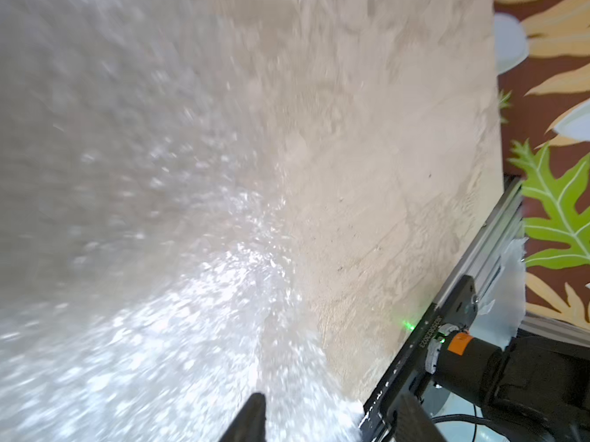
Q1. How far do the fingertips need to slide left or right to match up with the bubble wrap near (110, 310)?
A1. 99 mm to the left

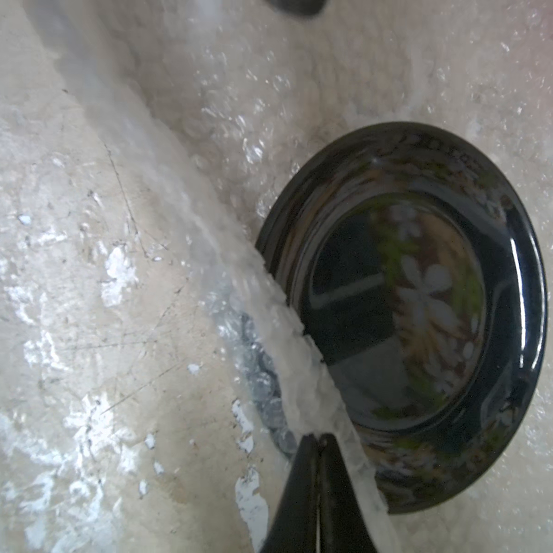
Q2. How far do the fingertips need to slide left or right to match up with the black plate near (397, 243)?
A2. 37 mm to the right

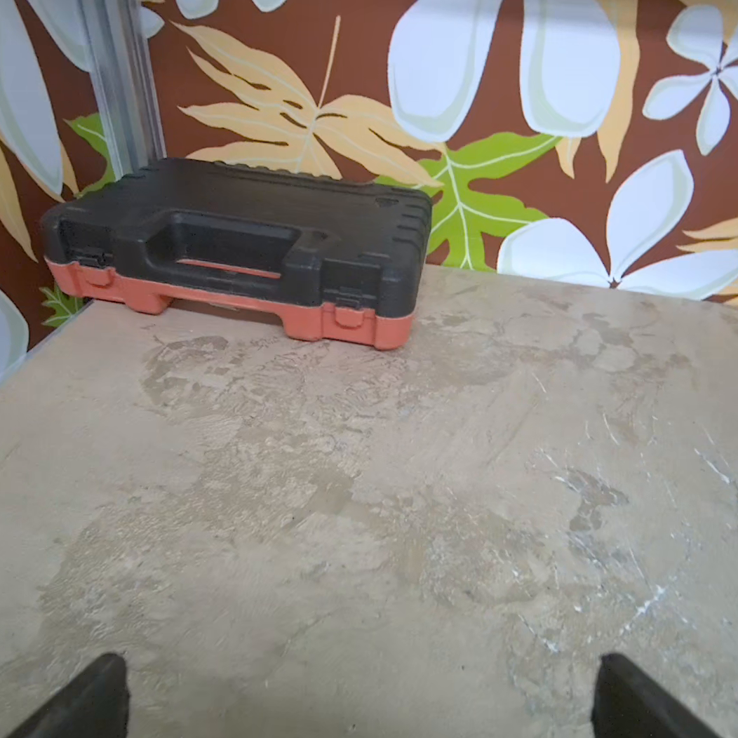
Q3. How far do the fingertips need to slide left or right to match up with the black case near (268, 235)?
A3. 66 mm to the left

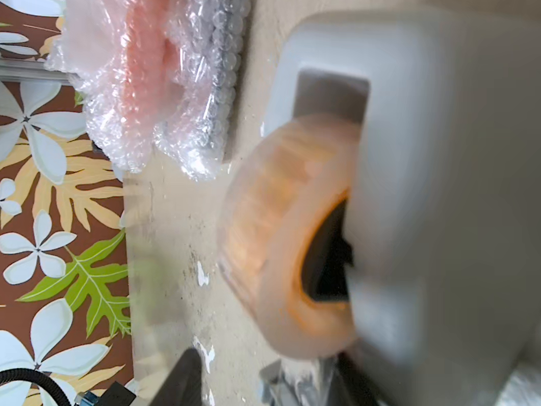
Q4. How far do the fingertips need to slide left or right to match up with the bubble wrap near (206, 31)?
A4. 34 mm to the left

